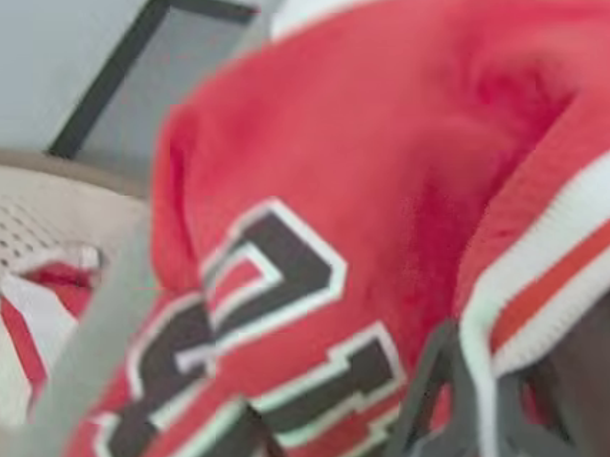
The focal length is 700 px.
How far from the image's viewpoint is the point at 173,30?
0.801m

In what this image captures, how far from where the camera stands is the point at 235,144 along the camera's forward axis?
0.157 metres

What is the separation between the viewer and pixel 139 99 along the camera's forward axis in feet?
2.586

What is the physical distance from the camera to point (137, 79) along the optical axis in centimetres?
79.8
